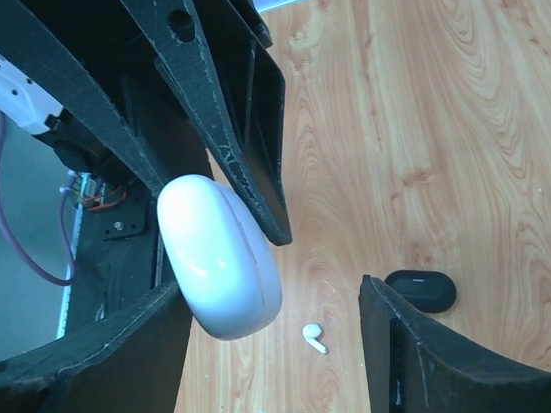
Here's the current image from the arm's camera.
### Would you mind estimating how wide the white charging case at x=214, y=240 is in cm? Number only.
3.1

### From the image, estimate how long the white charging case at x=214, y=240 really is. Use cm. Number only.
5.4

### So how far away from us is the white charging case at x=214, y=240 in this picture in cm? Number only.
12.9

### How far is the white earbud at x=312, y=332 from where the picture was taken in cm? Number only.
42.8

